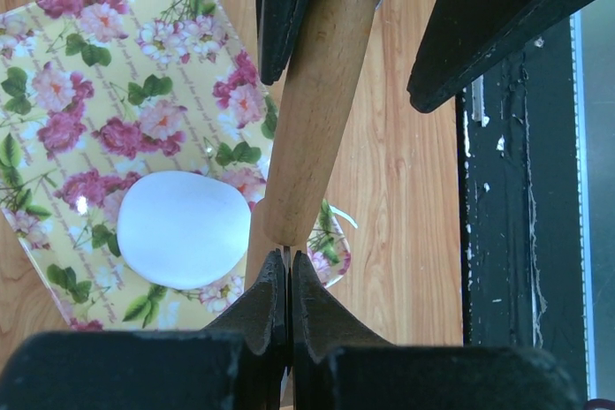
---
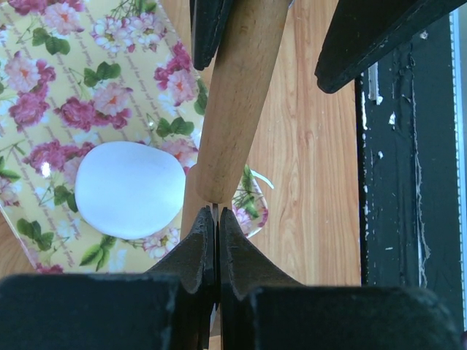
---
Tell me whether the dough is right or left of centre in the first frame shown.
Left
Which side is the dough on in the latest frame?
Left
